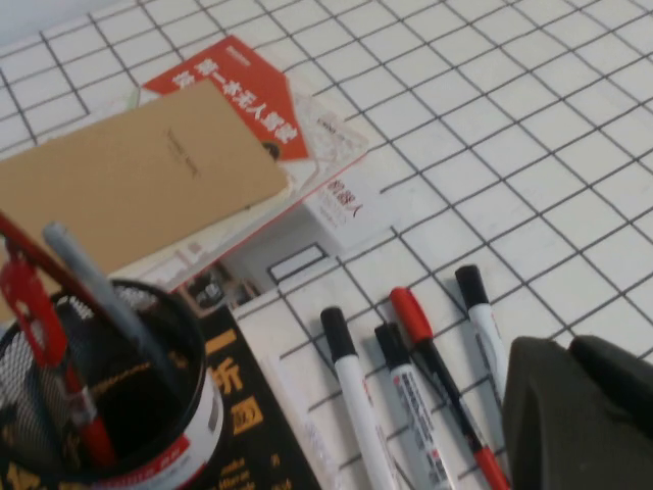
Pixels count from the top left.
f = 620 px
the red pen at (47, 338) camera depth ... 26 centimeters.
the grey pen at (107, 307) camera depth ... 27 centimeters.
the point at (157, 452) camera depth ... 25 centimeters.
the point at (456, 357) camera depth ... 39 centimeters.
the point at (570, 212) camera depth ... 45 centimeters.
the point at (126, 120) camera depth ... 48 centimeters.
